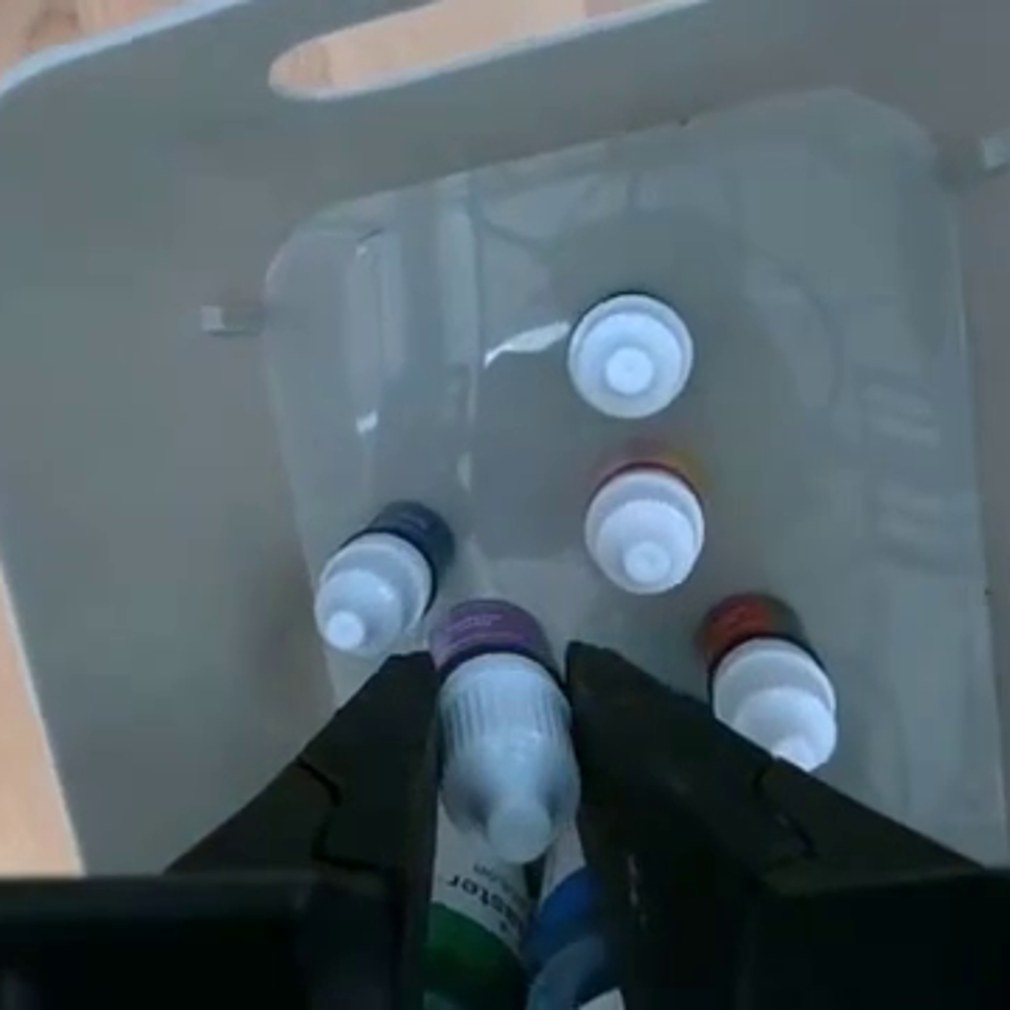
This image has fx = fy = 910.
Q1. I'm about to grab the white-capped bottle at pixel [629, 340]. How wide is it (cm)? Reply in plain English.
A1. In reality, the white-capped bottle at pixel [629, 340] is 2 centimeters wide.

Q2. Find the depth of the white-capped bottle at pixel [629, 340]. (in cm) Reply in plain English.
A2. The z-distance from the camera to the white-capped bottle at pixel [629, 340] is 13 centimeters.

